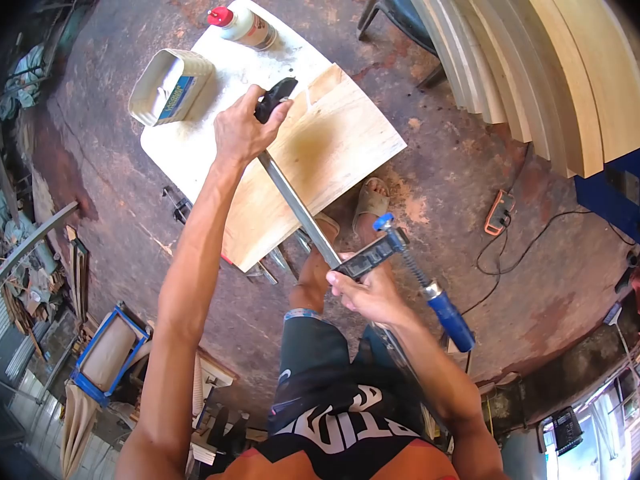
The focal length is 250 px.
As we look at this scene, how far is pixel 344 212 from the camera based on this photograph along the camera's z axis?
1.010m

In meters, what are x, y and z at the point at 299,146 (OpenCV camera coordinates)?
(-0.040, -0.188, 0.470)

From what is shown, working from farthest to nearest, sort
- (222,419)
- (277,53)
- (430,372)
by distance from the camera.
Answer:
(222,419), (277,53), (430,372)

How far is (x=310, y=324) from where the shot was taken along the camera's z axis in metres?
0.600

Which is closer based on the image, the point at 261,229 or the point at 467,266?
the point at 261,229

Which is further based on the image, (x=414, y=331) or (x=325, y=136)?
(x=325, y=136)

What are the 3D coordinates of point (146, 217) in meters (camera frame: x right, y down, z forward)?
(-0.983, -0.141, 1.149)

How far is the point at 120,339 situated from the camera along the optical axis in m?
1.494

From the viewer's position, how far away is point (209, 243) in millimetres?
303

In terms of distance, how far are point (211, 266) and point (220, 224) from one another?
5.8 cm

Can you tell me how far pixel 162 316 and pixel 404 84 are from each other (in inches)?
37.69

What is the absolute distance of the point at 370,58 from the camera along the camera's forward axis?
2.269 ft

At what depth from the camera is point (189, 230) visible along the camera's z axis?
295 millimetres

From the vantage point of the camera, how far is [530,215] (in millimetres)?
861

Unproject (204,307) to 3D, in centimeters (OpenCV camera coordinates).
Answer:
(-15.5, 8.9, 29.6)

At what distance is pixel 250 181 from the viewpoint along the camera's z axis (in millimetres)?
518

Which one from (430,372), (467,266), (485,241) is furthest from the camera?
(467,266)

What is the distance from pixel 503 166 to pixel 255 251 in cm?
100.4

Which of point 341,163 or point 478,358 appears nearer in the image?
point 341,163

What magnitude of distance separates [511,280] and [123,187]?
222.0cm

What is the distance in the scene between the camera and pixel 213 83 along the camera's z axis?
0.442 meters

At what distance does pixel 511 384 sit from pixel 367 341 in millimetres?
2014

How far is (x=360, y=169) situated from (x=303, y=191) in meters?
0.129
